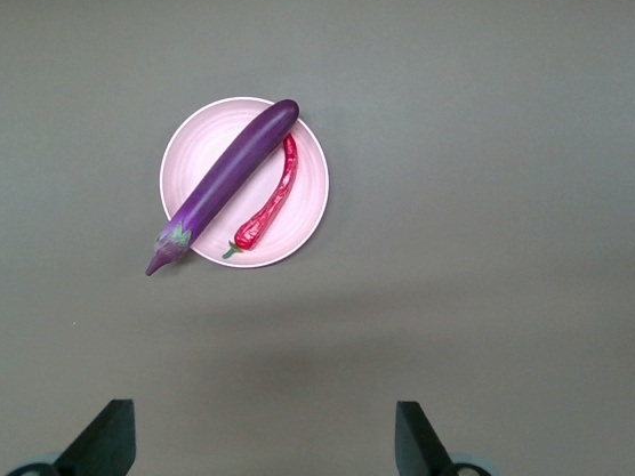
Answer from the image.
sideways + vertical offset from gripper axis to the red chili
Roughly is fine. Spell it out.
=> left forty-three millimetres, then up forty-three millimetres
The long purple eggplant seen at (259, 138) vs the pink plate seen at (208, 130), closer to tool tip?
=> the long purple eggplant
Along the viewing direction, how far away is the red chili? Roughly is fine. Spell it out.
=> five hundred eighteen millimetres
